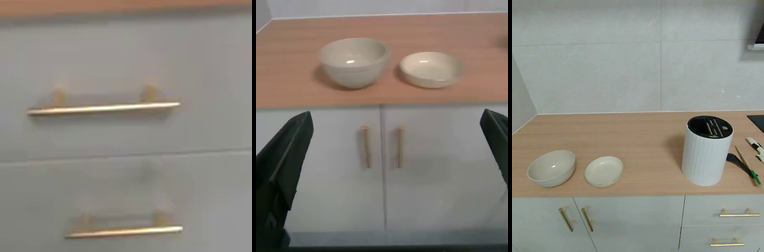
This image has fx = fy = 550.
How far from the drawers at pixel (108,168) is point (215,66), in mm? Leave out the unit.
198
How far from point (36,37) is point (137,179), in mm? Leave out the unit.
244
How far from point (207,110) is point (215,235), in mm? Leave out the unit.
253
